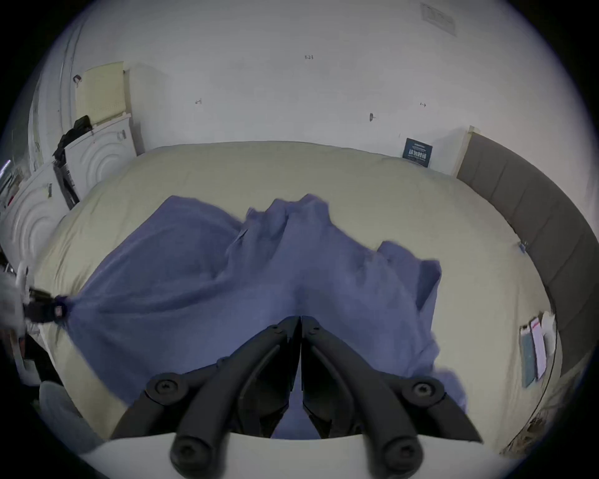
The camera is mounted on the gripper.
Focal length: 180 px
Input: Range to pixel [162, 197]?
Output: Somewhere near 36.1 cm.
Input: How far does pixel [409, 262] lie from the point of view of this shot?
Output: It's about 24.7 cm away.
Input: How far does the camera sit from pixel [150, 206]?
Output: About 33.2 cm.
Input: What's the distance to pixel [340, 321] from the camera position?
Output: 18.8 cm from the camera.
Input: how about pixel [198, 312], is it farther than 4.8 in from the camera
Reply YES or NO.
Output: YES
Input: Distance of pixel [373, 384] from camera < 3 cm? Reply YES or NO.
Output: NO
